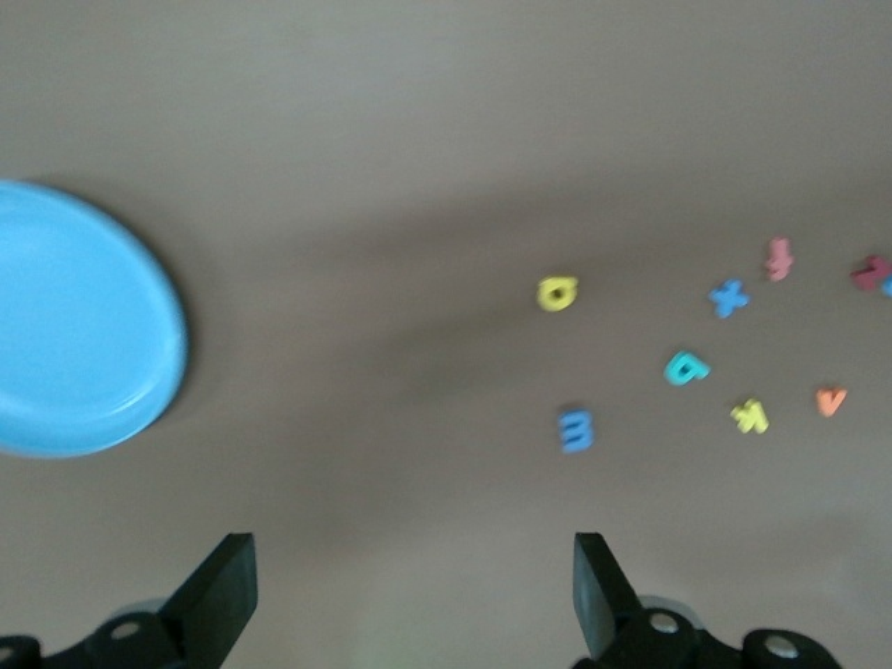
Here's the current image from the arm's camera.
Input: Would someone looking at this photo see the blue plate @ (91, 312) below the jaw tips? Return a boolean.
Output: False.
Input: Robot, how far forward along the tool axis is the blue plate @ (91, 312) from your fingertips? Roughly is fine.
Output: The blue plate @ (91, 312) is 0.23 metres ahead.
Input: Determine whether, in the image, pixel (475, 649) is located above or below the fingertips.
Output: In the image, pixel (475, 649) is below the fingertips.
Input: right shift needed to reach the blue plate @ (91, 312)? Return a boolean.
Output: False
